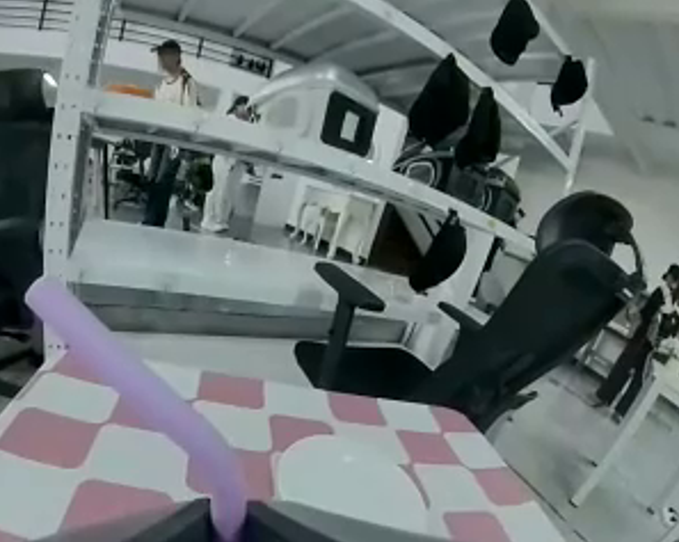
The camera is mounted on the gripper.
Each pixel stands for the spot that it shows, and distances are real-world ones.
The distance separating the point at (x=364, y=254) and the point at (x=115, y=227) is roughly 379.7 centimetres.
Of the point at (x=209, y=458) and the point at (x=364, y=254), the camera is farther from the point at (x=364, y=254).
Along the camera's viewing axis, the point at (x=517, y=314) is 61.0 centimetres out.
The depth gap between the point at (x=325, y=44) and the farther point at (x=421, y=149) is 25.8 centimetres.
The point at (x=115, y=227) appears at a camera distance of 99.1 centimetres.
